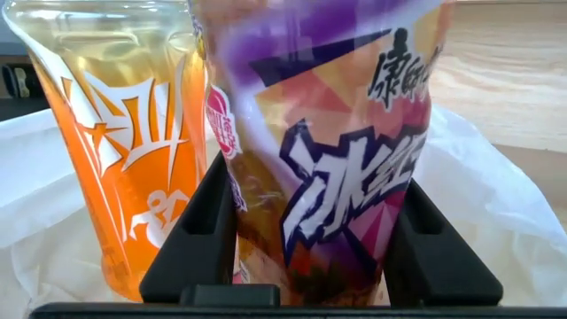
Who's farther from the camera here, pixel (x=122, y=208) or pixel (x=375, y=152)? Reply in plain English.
Checking pixel (x=122, y=208) against pixel (x=375, y=152), the farther from the camera turns out to be pixel (x=122, y=208).
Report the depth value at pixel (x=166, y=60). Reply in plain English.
Measured from the camera, pixel (x=166, y=60) is 10.9 cm away.
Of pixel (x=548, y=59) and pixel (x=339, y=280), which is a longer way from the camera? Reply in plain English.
Of pixel (x=548, y=59) and pixel (x=339, y=280), the more remote from the camera is pixel (x=548, y=59).
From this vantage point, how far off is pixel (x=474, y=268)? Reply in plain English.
The picture puts pixel (x=474, y=268) at a depth of 7.2 cm.
